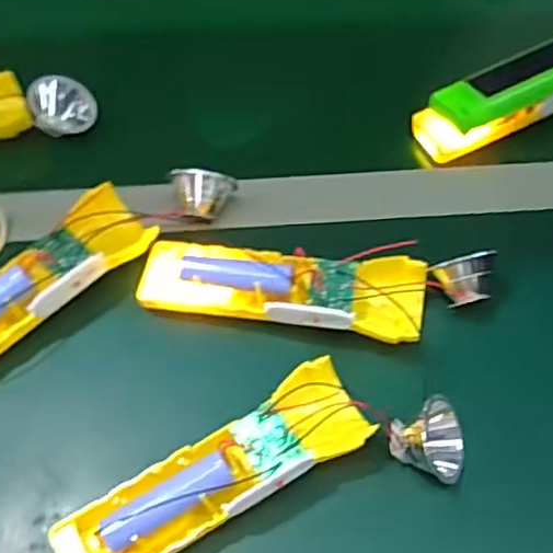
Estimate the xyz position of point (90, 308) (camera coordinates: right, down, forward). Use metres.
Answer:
(-0.110, 0.020, 0.422)

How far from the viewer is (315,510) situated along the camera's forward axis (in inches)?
13.90

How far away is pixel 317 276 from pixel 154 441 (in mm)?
130

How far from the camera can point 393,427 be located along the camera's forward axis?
359mm

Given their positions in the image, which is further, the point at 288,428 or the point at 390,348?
the point at 390,348

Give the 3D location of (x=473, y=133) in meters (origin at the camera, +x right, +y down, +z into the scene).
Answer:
(0.134, -0.097, 0.478)

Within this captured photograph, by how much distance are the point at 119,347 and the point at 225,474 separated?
0.367 ft

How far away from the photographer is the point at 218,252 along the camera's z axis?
0.414 metres

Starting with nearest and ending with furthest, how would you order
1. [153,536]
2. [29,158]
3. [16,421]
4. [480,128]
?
[153,536], [16,421], [480,128], [29,158]

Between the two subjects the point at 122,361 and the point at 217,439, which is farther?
the point at 122,361

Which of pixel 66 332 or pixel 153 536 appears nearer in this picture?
pixel 153 536

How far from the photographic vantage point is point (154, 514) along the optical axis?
1.067 feet

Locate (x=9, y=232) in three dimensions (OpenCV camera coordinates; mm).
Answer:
(-170, -27, 462)

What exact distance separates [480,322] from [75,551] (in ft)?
0.833

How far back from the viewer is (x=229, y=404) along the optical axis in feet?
1.299

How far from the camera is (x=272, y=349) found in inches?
15.82

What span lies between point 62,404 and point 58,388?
0.033ft

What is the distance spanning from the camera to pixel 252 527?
346mm

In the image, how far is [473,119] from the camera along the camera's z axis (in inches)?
18.45

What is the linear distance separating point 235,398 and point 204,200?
12.9cm

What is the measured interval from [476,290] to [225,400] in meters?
0.157

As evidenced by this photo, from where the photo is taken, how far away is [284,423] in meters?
0.354

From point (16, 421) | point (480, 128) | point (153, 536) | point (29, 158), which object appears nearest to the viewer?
point (153, 536)
